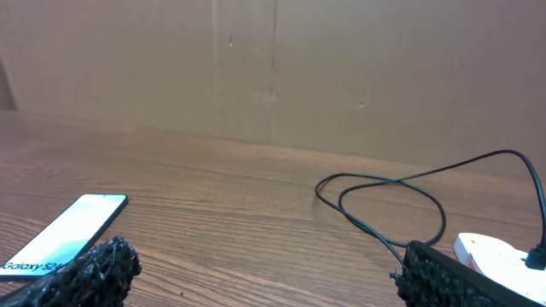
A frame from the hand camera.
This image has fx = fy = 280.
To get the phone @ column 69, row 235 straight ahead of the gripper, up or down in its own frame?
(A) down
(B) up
A

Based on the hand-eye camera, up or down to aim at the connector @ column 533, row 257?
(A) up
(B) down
B

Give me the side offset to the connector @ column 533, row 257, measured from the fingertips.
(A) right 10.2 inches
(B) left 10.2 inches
A

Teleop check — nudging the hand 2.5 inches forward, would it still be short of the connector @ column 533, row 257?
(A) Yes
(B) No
A

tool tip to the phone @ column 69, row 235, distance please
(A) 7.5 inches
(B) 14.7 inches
B

